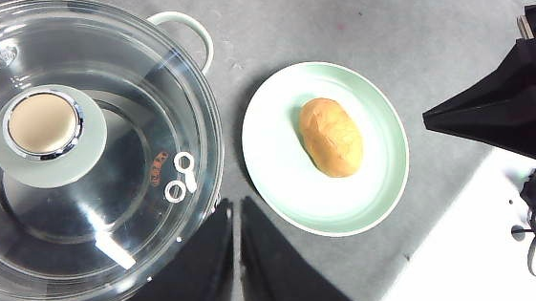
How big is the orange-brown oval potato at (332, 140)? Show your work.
Actual span ≈ 9.4 cm
Edges: (308, 102), (354, 173)
Span in the image = √((354 − 308)² + (173 − 102)²) = 85 px
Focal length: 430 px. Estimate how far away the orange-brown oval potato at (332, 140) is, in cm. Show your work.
Depth = focal length × actual span ÷ span in the image = 430 × 9.4 ÷ 85 = 47.6 cm
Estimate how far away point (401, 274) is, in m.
0.49
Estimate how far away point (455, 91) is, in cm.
59.1
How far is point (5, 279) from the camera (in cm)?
32.2
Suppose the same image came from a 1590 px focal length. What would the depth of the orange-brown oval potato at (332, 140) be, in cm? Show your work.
Depth = focal length × actual span ÷ span in the image = 1590 × 9.4 ÷ 85 = 175.8 cm
